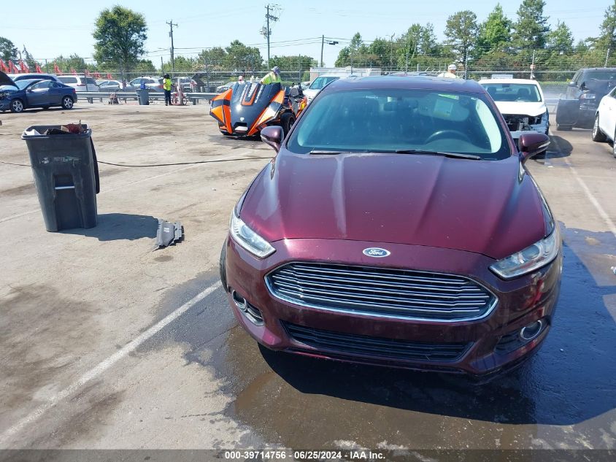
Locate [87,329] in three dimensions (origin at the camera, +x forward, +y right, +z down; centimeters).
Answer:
(362, -161, 72)

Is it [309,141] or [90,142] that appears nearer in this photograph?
[309,141]

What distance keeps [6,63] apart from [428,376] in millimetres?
50759

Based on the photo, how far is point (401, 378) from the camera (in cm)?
304

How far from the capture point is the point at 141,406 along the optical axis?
9.18ft

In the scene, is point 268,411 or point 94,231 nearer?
point 268,411

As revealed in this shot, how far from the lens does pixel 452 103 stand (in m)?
4.16

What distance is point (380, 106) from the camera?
416 centimetres

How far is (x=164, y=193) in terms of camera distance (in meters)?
7.48

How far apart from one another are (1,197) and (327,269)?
22.2 feet

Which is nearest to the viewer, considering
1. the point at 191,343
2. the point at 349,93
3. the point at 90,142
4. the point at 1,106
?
the point at 191,343

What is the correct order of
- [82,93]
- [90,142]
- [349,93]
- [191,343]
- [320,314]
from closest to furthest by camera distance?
1. [320,314]
2. [191,343]
3. [349,93]
4. [90,142]
5. [82,93]

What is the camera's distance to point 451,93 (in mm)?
4304

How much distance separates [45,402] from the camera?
112 inches

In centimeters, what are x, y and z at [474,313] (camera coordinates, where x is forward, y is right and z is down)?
(243, 82, 41)

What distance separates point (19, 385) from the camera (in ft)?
9.82

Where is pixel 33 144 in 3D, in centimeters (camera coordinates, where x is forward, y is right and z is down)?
(524, -290, -91)

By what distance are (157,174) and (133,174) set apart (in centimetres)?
40

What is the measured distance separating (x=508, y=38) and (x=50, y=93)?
76365mm

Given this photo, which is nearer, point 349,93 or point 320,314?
point 320,314

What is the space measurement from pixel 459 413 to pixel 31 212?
19.8 feet

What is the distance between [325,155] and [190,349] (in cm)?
167

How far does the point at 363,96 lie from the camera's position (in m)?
4.32
